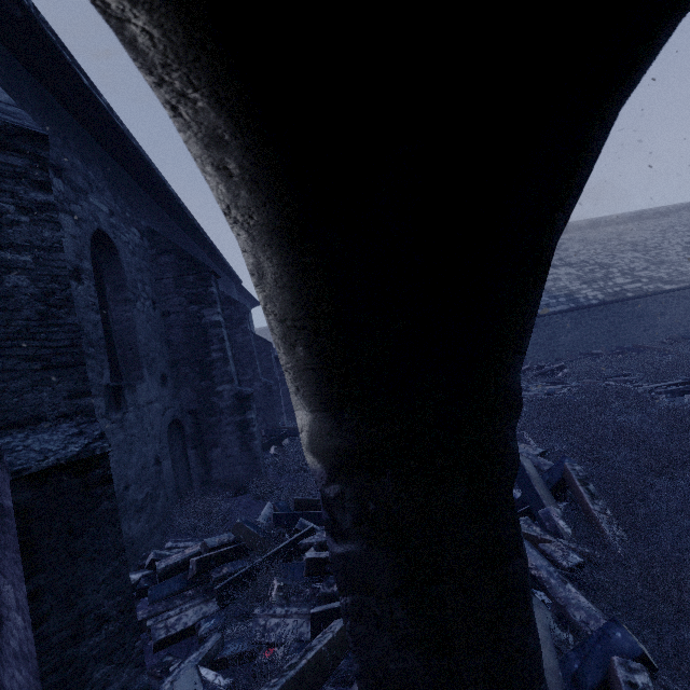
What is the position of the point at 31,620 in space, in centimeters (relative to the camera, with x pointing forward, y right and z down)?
(233, -212, 186)

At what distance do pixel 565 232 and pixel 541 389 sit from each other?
17.8m

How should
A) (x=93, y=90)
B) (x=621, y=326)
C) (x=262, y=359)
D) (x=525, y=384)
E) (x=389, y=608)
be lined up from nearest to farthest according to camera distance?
(x=389, y=608) < (x=93, y=90) < (x=525, y=384) < (x=262, y=359) < (x=621, y=326)

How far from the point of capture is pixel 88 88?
4996 mm

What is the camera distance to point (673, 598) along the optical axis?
97.9 inches

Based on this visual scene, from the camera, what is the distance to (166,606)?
3854 mm

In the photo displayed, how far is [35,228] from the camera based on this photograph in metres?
2.95

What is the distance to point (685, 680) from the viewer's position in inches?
81.1

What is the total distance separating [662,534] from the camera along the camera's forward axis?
314 centimetres

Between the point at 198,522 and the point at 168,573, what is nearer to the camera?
the point at 168,573

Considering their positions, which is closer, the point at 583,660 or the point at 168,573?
the point at 583,660

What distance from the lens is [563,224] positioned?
943mm

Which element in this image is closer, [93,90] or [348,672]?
[348,672]

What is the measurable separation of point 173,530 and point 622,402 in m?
10.2

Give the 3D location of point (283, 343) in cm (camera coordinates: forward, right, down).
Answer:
(109, -20, -1)

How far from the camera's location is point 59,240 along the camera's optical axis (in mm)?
3076

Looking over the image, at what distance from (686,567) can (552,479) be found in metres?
1.89

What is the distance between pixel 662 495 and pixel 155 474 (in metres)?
7.23

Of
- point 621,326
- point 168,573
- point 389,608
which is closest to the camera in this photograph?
point 389,608

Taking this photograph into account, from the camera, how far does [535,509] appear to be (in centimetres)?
399

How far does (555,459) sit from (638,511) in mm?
1928

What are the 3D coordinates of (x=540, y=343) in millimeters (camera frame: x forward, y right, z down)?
(17141, 9722, -80)

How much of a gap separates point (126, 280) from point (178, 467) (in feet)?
12.3
